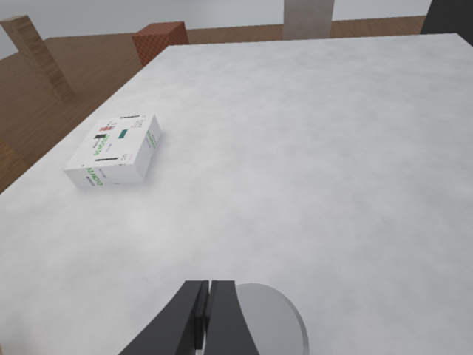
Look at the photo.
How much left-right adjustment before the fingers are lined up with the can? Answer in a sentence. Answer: Centering the tool tip on the can calls for a sideways translation of 3.4 cm right.
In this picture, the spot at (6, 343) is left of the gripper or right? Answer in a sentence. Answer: For alignment with the spot at (6, 343), the direction of travel is left.
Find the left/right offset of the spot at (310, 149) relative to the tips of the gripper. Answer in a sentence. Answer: The horizontal offset in the image from the tool tip to the spot at (310, 149) is 14.8 cm right.
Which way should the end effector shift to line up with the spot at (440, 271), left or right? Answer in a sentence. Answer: In the photo, the spot at (440, 271) is found to the right of the gripper.
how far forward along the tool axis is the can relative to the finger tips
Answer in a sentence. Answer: Along where the gripper points, the separation between its tips and the can is 6.7 cm.
